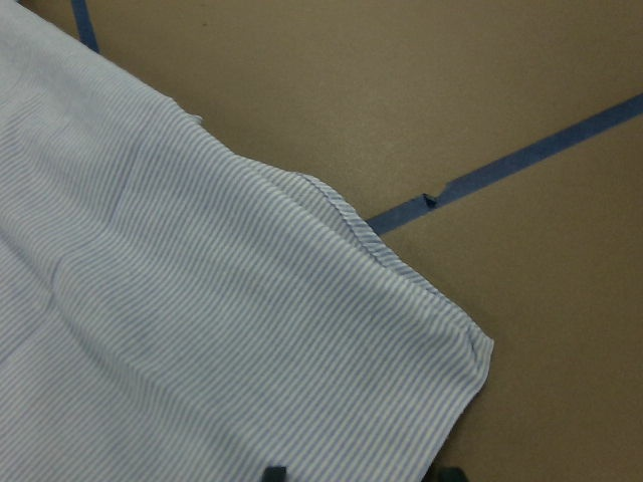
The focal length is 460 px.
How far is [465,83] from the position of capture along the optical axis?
24.1cm

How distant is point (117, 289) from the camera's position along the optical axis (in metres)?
0.19

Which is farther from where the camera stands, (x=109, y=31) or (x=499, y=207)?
(x=109, y=31)

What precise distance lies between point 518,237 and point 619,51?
4.94 inches

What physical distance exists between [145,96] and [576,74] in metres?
0.21

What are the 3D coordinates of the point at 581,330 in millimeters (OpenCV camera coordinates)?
(97, 34, 174)

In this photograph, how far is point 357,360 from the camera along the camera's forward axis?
171mm

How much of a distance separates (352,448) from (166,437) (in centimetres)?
6.8

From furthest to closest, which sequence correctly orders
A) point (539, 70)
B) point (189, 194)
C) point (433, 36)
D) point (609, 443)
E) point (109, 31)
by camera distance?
point (109, 31)
point (433, 36)
point (539, 70)
point (189, 194)
point (609, 443)

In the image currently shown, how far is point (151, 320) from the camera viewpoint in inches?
7.34

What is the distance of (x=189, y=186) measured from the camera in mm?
193

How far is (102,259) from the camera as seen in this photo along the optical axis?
0.20 m

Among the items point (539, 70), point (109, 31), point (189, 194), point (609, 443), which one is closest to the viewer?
point (609, 443)

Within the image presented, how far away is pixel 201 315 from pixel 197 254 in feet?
0.08

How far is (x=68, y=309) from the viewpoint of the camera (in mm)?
191

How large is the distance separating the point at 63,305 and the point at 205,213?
2.79 inches

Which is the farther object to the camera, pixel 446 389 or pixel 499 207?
pixel 499 207

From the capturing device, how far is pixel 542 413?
16.2cm

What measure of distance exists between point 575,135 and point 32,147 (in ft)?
0.84

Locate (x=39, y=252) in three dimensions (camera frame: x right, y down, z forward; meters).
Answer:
(-0.123, 0.006, 0.202)

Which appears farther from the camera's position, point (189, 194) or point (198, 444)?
point (189, 194)

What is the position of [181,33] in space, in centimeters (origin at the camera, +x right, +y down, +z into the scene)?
(-9.0, -13.1, 29.5)

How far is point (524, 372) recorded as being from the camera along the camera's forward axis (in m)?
0.17
